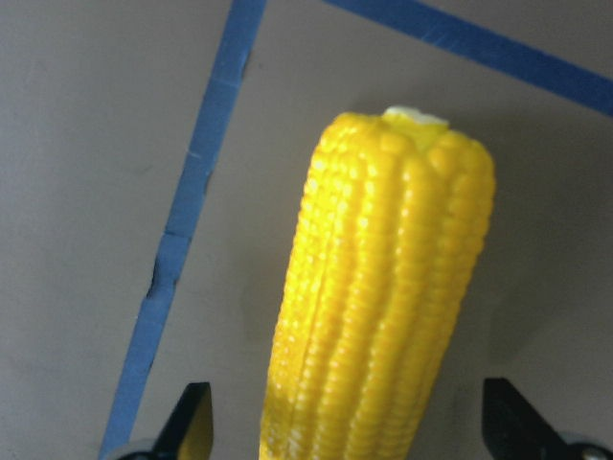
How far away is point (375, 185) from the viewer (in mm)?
103

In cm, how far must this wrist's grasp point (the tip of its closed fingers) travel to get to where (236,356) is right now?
4.2

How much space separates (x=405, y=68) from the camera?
138mm

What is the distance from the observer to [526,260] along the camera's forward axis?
0.15 metres

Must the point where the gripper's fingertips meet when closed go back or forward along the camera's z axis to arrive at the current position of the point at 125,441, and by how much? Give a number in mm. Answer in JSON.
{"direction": "forward", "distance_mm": 19}

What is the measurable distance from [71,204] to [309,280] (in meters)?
0.09

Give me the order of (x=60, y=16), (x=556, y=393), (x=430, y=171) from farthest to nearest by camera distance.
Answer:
1. (x=556, y=393)
2. (x=60, y=16)
3. (x=430, y=171)

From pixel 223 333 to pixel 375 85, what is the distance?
103 mm

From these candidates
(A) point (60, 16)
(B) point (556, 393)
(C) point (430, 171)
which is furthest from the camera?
(B) point (556, 393)

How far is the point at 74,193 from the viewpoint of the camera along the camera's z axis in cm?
15.3

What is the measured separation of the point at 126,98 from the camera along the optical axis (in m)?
0.14

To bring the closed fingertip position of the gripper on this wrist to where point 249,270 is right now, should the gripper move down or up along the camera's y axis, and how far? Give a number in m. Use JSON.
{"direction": "up", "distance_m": 0.044}

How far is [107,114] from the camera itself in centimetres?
14.5

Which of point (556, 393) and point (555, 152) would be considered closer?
point (555, 152)

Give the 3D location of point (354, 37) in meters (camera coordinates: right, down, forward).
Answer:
(0.014, -0.059, 0.136)

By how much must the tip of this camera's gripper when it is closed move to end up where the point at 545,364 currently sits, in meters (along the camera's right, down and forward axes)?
(0.074, -0.009, 0.002)

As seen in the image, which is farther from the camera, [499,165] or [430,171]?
[499,165]

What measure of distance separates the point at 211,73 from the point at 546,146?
0.11 metres

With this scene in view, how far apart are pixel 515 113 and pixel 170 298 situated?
13.3 centimetres

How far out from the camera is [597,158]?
142 millimetres

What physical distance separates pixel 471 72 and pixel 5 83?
150 mm

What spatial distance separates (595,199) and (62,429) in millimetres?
218

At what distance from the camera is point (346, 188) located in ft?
0.35

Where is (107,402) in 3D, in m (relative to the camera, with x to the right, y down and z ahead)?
(-0.080, 0.068, 0.175)

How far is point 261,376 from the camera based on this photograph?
0.17m

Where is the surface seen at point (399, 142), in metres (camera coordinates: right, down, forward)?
(0.021, -0.020, 0.104)

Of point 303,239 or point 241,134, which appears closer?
point 303,239
